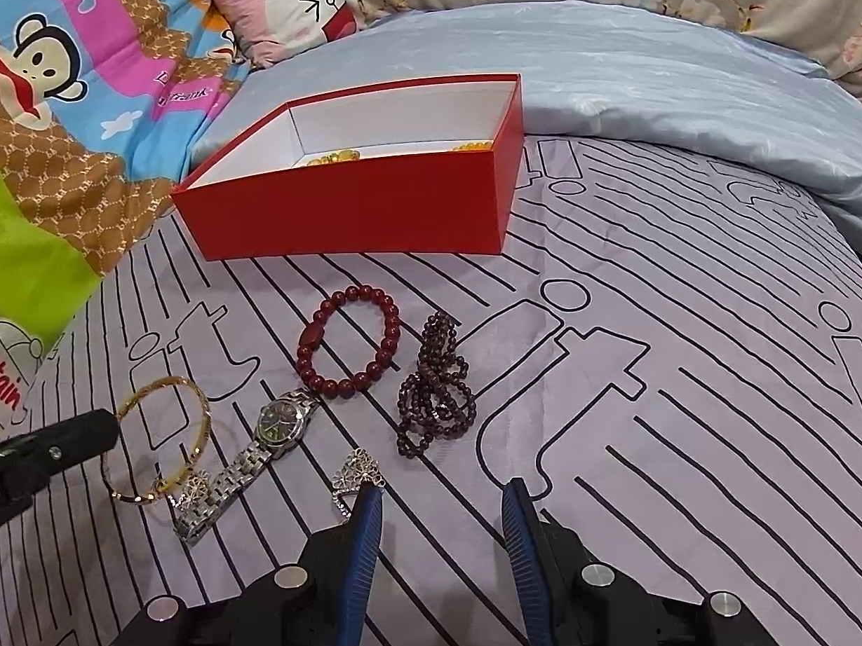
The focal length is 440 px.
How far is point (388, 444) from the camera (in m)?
0.181
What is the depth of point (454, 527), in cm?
15.6
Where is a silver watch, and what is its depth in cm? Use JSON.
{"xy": [279, 422], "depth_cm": 18.7}
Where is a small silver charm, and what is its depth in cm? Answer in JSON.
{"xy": [196, 485], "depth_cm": 18.1}
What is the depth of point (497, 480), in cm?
16.5
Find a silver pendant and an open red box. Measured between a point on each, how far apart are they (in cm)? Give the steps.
Silver pendant: at (357, 467), depth ≈ 17.7 cm
Open red box: at (366, 204), depth ≈ 23.0 cm
Gap across the image ≈ 13.8 cm
Depth gap = 23.0 - 17.7 = 5.3 cm
Distance = √(gap across the image² + depth gap²) = √(13.8² + 5.3²) = 14.8 cm
